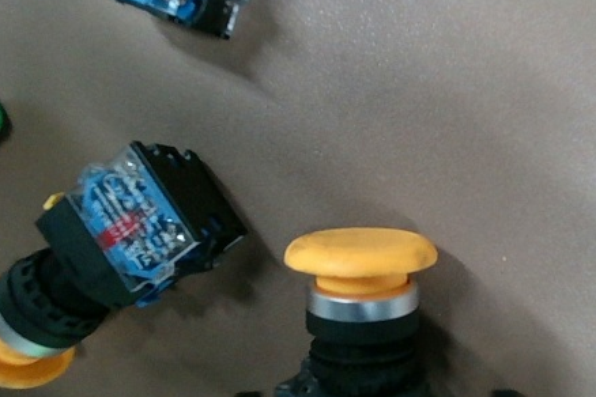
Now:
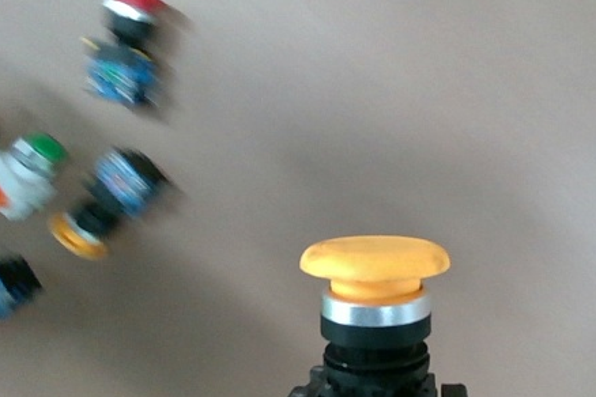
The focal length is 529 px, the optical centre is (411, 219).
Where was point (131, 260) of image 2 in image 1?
[131, 386]
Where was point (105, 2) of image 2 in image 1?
out of view
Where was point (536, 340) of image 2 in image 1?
out of view
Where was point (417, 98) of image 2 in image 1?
out of view
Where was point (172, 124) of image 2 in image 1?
[272, 90]
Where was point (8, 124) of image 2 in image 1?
out of view
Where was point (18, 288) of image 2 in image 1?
out of view
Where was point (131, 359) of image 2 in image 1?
out of view
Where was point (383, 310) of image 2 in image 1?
moved
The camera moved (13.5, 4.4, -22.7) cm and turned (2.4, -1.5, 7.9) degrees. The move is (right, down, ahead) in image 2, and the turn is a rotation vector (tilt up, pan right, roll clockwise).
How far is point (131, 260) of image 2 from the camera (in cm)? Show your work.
Same point in image 1: (131, 386)
Lens distortion: small
Without the rotation = (131, 386) rotated by (-2.4, 1.5, -7.9) degrees = (171, 445)
Parallax in y = 445 - 260 = 185 px
Pixels from centre = 445 - 219 = 226 px
Depth = (focal length * move down - pixels from centre * move ahead) / parallax = (529 * 4.4 - 226 * (-22.7)) / 185 = (2327.6 - (-5130.2)) / 185 = 7457.8 / 185 = 40.3 cm
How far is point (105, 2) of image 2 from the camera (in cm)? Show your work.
Same point in image 1: out of view, so can't triangulate
Estimated depth ~ 39.2 cm
